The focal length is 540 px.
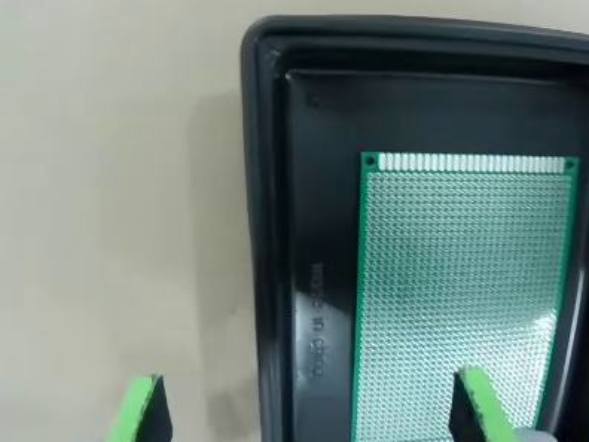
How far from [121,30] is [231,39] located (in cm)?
3.6

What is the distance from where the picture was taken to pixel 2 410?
19.2cm

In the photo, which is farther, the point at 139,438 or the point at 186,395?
the point at 186,395

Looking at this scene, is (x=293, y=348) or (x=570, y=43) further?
(x=293, y=348)

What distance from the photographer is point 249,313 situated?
0.184m

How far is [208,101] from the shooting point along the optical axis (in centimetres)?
16.6

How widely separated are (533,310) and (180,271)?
130 mm

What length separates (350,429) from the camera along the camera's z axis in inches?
7.74

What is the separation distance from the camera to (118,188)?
0.171 metres

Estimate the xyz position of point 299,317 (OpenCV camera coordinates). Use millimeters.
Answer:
(2, 33, 184)

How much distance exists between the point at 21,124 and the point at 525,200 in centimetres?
17.7

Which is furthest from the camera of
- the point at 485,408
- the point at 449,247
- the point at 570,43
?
the point at 449,247

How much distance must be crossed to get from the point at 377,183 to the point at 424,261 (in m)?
0.033

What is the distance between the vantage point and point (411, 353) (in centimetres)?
19.0

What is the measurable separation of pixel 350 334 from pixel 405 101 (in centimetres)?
8.2

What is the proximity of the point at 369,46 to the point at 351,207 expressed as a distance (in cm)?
5.7

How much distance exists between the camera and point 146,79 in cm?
16.3

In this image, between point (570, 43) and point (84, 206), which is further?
point (84, 206)

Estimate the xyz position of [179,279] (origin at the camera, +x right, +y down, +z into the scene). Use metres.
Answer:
(-0.039, 0.020, 0.180)

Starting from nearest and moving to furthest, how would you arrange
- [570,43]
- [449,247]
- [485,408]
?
[485,408]
[570,43]
[449,247]

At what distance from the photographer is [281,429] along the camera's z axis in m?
0.164

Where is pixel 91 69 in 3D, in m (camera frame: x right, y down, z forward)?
(-0.066, -0.049, 0.161)

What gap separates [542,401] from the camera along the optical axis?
0.198 meters
